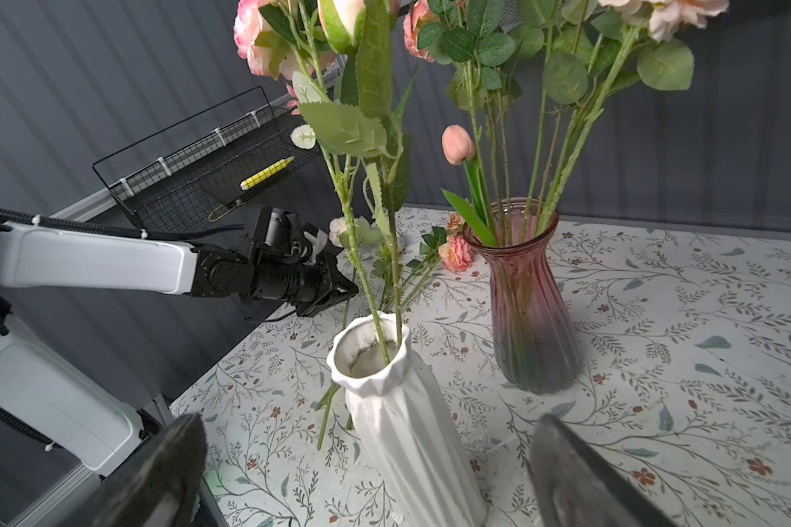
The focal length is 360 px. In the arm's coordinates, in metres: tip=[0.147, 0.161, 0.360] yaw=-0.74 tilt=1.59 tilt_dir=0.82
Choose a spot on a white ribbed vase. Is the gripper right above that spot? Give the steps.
White ribbed vase: pixel (407, 417)
Going straight down, the gripper lands: below the image
Gap right in the image ≈ -0.025 m
Gap up in the image ≈ 0.129 m
Image right, in the arm's axes = (cos(yaw), sin(yaw)) = (cos(-0.74), sin(-0.74)) = (0.738, -0.674)
Image up, in the arm's axes = (-sin(yaw), cos(yaw)) = (0.674, 0.738)
Move = gap right × image right + gap up × image up = -0.025 × (0.738, -0.674) + 0.129 × (0.674, 0.738) = (0.068, 0.112) m
Goal = tip + move = (0.147, 0.161) + (0.068, 0.112) = (0.215, 0.273) m
Length of the move = √(0.068² + 0.112²) = 0.131 m
Lined up (within 0.02 m)? 0.131 ≥ 0.02, so no
